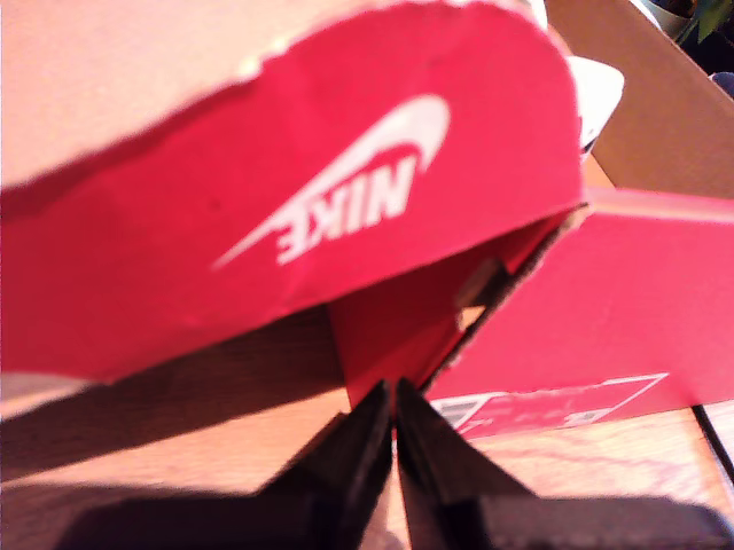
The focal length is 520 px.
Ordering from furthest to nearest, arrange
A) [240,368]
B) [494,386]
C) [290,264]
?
[240,368] → [494,386] → [290,264]

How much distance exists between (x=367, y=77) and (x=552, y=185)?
3.4 centimetres

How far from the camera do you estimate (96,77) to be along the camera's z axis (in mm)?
119

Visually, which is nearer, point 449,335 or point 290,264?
point 290,264

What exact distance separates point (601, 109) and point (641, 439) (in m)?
0.132

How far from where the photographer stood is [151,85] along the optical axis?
0.114 metres

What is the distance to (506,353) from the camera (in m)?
0.120

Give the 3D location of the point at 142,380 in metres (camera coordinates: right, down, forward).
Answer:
(-0.071, 0.029, 0.156)

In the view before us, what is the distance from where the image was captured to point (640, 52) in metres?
0.297

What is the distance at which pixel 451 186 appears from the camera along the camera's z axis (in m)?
0.066

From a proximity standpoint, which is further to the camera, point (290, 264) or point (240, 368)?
point (240, 368)

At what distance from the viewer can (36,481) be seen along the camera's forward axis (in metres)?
0.131

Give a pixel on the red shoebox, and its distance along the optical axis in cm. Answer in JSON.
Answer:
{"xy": [642, 298], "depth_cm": 11.3}

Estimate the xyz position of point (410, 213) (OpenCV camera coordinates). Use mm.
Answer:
(4, -9, 68)

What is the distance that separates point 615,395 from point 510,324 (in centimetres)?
9.0

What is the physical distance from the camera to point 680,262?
0.103m

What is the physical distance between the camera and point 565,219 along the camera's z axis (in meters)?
0.083

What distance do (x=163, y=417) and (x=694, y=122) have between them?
0.931 feet
